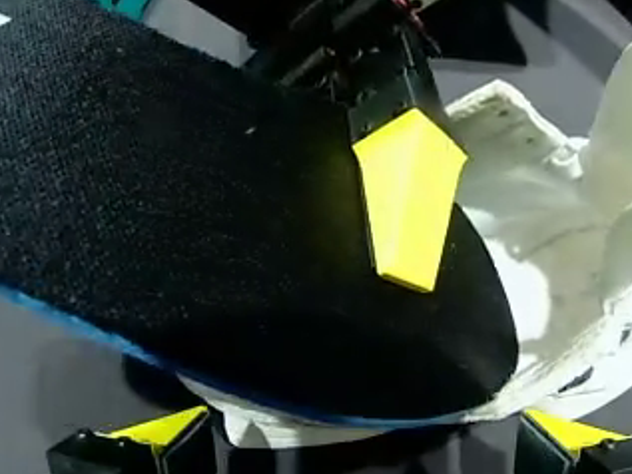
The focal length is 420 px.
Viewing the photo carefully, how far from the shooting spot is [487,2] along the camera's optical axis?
1.261 feet

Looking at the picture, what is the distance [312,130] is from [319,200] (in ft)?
0.06

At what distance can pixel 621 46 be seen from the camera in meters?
0.36

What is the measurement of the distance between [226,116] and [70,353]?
18.6cm

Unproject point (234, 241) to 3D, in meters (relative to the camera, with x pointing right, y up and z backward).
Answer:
(-0.014, -0.001, -0.071)

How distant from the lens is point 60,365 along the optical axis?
0.633 feet

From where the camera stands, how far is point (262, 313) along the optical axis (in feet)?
0.23

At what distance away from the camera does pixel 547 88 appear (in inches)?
11.94

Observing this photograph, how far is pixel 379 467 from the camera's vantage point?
0.545 feet

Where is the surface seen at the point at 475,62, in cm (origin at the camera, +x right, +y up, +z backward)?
(12.9, 15.1, -31.8)

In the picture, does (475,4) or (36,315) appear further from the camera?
(475,4)

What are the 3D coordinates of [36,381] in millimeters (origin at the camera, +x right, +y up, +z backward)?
(-160, -75, -188)

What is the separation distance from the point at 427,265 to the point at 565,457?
5.4 cm

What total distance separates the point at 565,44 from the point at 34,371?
0.52 metres

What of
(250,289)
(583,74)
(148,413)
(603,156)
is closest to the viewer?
(250,289)

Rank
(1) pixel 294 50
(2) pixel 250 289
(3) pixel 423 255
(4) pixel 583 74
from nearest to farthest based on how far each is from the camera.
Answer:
(2) pixel 250 289 → (3) pixel 423 255 → (1) pixel 294 50 → (4) pixel 583 74

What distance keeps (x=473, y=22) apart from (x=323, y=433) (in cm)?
38.1

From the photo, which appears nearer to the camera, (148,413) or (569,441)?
(569,441)

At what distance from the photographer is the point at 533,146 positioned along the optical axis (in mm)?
125

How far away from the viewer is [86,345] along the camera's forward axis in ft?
0.65

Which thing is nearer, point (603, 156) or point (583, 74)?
point (603, 156)

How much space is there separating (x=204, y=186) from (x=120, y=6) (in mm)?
365

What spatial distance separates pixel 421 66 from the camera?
0.360 feet
